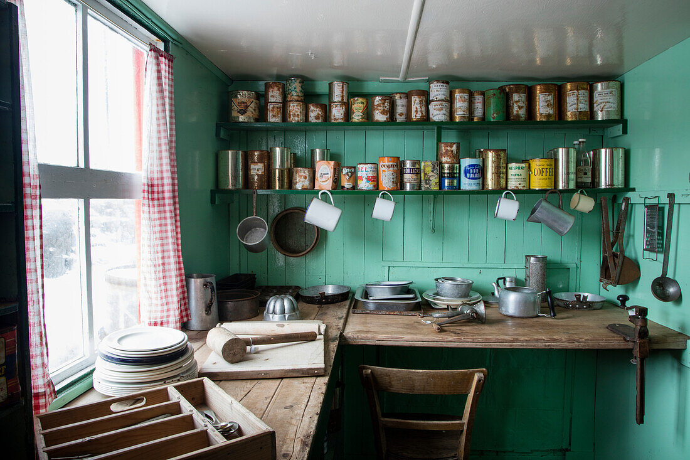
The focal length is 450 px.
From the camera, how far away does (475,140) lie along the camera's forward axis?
2.71 m

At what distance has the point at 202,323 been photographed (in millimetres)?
2021

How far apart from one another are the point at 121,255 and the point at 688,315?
8.04 feet

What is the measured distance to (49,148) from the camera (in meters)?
1.37

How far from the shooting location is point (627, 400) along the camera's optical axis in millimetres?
2418

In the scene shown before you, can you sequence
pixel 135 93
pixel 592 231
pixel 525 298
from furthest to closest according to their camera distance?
pixel 592 231 → pixel 525 298 → pixel 135 93

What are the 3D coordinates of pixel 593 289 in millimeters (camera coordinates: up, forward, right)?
(-361, 2729, 1506)

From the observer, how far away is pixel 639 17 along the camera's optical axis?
1.76 m

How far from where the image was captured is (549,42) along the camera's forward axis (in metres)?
2.03

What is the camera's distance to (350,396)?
109 inches

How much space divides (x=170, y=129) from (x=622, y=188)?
2.27m

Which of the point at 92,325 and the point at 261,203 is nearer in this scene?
the point at 92,325

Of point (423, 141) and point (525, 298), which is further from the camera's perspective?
point (423, 141)

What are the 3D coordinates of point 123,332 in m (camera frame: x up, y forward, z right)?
(-0.34, 1.49, -0.73)

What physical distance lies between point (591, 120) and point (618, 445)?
1796mm

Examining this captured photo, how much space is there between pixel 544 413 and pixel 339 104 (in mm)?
2216

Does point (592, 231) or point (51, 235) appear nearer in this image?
point (51, 235)

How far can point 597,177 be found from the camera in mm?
2504

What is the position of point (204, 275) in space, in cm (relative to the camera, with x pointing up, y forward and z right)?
(-21, 212, -66)

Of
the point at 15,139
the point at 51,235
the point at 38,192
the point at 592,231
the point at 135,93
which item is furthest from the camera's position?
the point at 592,231

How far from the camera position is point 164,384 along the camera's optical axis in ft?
4.43

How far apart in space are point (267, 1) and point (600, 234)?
2.27m

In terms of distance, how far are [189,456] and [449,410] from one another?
7.17 feet
